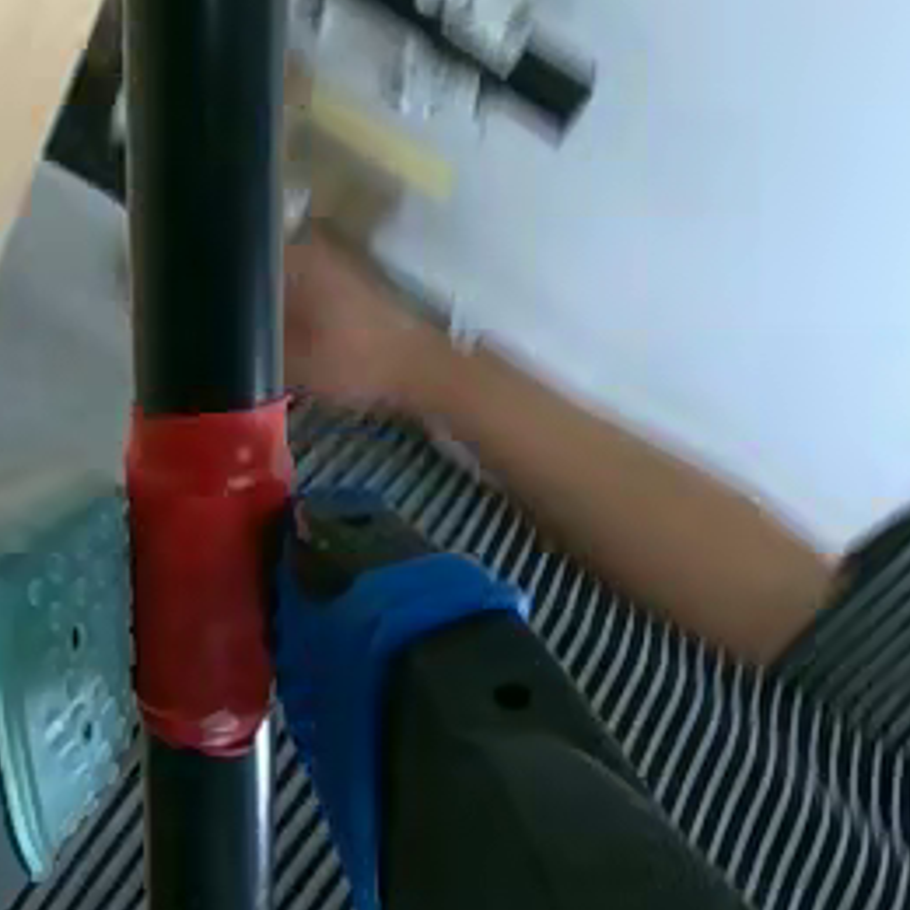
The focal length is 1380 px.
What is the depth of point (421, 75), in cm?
176.4
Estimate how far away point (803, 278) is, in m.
1.872
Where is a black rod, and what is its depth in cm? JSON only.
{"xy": [204, 75], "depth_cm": 10.3}
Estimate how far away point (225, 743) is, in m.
0.123
